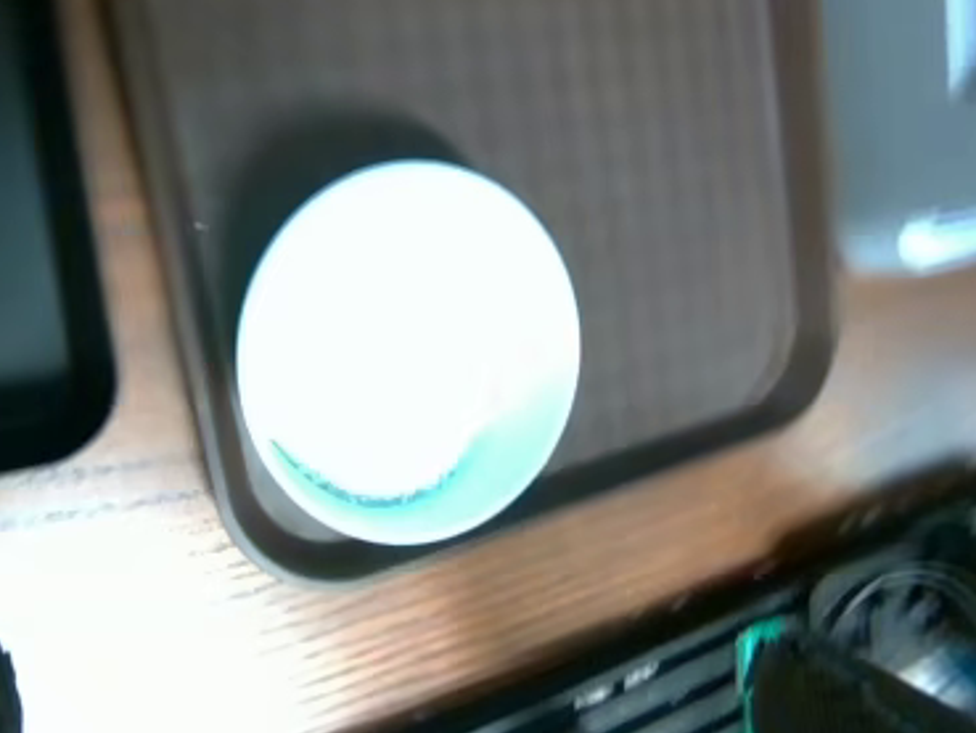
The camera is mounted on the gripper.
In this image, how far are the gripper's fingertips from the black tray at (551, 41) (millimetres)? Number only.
298

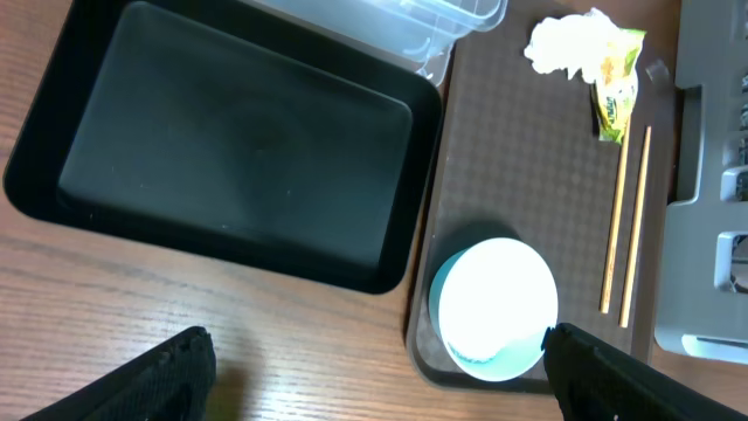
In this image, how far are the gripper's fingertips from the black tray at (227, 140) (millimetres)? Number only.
257

